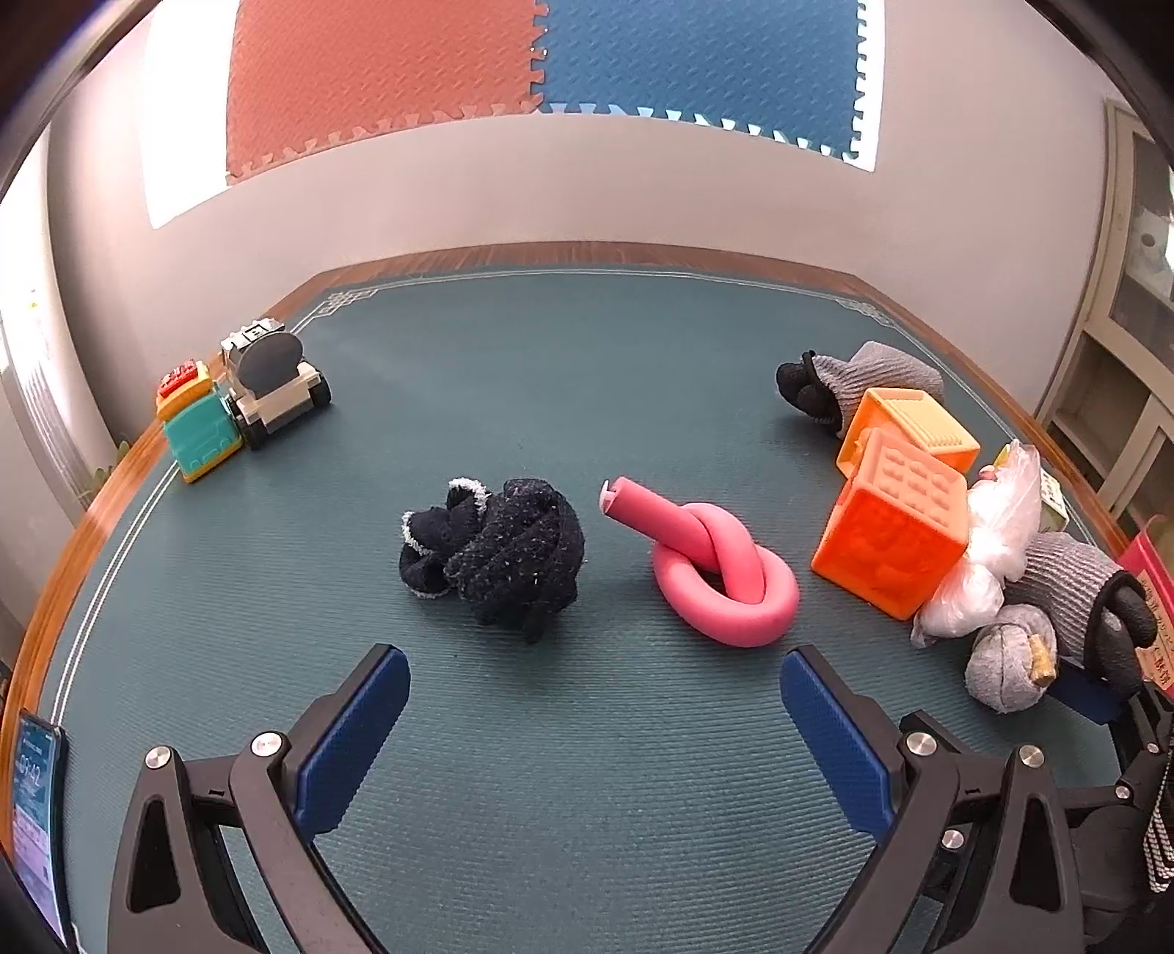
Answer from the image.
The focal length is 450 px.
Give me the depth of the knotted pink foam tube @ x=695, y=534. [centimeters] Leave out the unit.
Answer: 16.3
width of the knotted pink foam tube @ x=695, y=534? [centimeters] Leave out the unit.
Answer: 4.0
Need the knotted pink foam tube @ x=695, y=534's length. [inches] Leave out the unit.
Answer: 3.1
